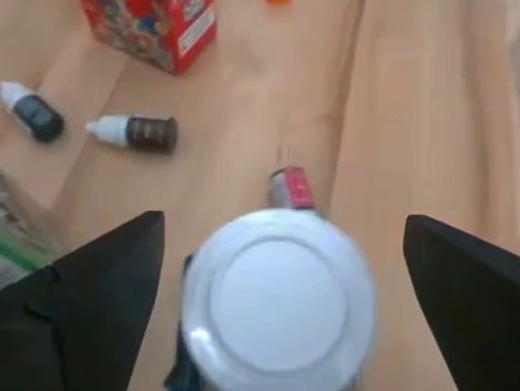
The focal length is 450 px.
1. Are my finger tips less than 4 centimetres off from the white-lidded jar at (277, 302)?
Yes
